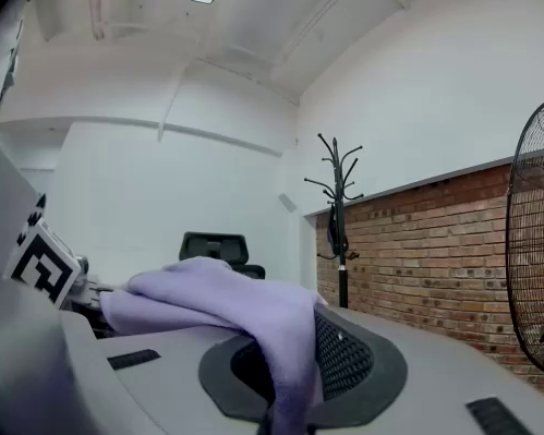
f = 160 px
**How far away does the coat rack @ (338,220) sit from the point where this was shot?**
That's 81.7 cm.

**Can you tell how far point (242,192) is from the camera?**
Roughly 158.4 cm.

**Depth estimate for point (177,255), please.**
I'd estimate 126.9 cm.

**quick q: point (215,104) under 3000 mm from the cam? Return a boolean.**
True

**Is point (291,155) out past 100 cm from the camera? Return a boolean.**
True

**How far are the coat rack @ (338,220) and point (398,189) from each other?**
They're about 44.1 cm apart.

